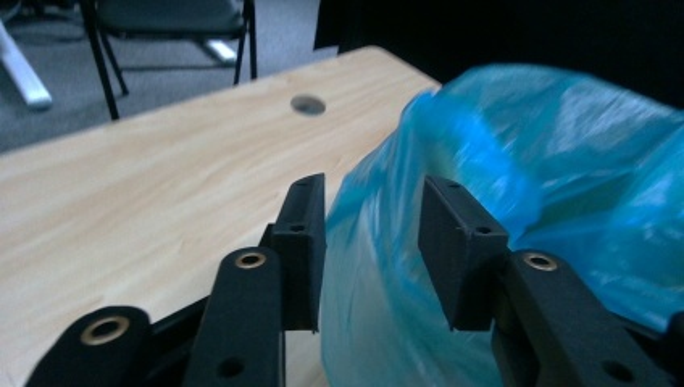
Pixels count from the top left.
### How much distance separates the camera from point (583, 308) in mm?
approximately 57 mm

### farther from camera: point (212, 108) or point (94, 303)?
point (212, 108)

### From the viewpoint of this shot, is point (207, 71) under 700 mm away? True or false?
false

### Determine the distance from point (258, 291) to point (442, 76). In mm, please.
approximately 1488 mm

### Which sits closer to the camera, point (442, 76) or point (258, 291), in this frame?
point (258, 291)

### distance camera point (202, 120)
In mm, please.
approximately 428 mm

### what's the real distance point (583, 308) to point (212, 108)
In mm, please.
approximately 458 mm

